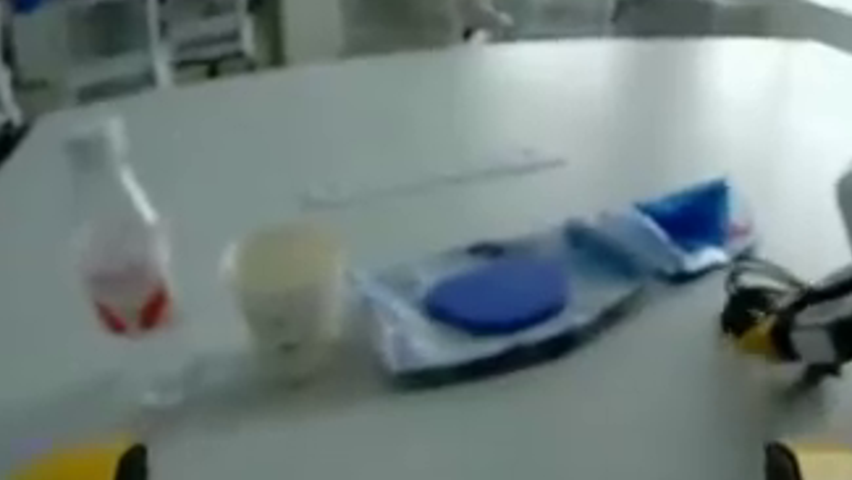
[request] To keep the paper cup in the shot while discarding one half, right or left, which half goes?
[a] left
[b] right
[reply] [b] right
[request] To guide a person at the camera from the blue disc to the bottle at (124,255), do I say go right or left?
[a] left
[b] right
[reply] [a] left
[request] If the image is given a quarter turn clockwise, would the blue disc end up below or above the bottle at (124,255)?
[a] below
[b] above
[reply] [a] below
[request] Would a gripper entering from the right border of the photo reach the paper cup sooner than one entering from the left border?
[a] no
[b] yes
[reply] [a] no
